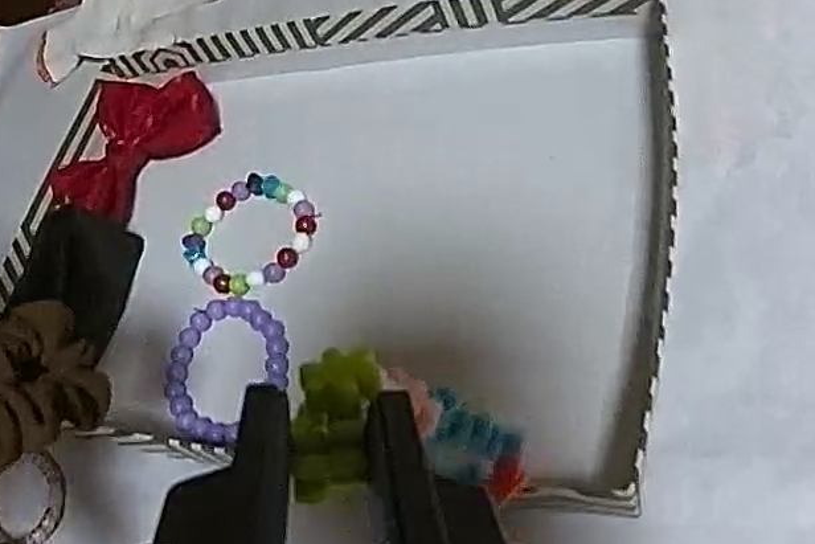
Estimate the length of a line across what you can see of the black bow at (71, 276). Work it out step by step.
Actual size: about 5.6 cm
Edges: (26, 260), (129, 297)
Apparent size = sqrt((129 - 26)^2 + (297 - 260)^2) = 109 px
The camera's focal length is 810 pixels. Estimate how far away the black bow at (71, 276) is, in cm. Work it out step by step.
Depth = focal length * actual size / apparent size = 810 * 5.6 / 109 = 41.6 cm
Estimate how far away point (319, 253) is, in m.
0.371
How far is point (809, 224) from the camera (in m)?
0.272
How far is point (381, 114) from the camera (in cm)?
40.4
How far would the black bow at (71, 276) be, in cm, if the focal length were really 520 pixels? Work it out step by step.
Depth = focal length * actual size / apparent size = 520 * 5.6 / 109 = 26.7 cm
